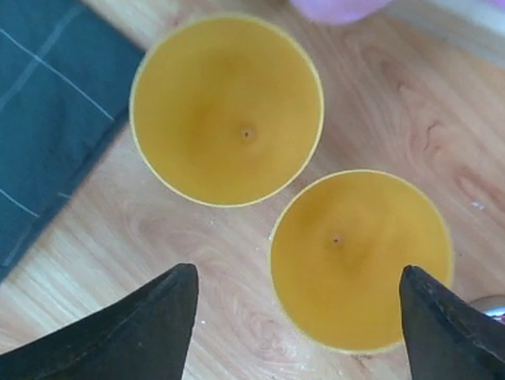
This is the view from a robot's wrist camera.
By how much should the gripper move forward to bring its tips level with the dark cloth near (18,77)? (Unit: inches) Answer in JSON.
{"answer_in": 8.5}
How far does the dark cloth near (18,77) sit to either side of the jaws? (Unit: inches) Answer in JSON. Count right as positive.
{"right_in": -8.0}
